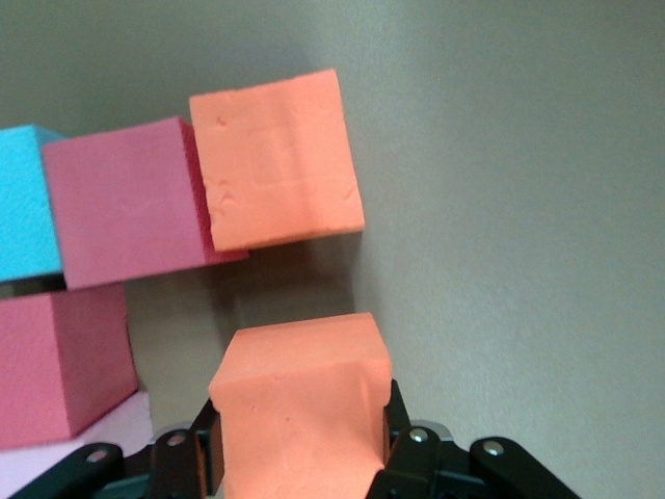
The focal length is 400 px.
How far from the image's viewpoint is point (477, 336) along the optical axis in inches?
8.19

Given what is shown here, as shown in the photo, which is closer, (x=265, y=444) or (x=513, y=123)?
(x=265, y=444)

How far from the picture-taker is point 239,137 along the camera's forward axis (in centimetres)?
15.3

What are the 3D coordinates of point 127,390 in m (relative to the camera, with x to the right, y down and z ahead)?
(-0.107, 0.072, 0.206)

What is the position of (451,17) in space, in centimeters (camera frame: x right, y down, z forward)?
(6.0, -12.1, 20.7)

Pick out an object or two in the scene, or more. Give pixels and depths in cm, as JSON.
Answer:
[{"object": "gripped cube", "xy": [301, 399], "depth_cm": 13.0}, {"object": "placed orange cube", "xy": [276, 157], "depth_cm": 15.2}]

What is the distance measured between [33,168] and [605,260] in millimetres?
263

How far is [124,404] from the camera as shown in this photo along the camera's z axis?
199 millimetres

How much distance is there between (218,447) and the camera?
0.126m

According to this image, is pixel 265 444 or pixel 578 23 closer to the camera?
pixel 265 444

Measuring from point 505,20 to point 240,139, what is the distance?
154 millimetres

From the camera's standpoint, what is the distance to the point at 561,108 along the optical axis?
0.204 meters

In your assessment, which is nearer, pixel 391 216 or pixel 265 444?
pixel 265 444

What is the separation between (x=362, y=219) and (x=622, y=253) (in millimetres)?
146

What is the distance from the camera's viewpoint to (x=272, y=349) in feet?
0.478

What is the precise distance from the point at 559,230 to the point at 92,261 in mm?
216

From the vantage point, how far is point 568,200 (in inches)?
8.03

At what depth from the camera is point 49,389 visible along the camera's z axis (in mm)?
161
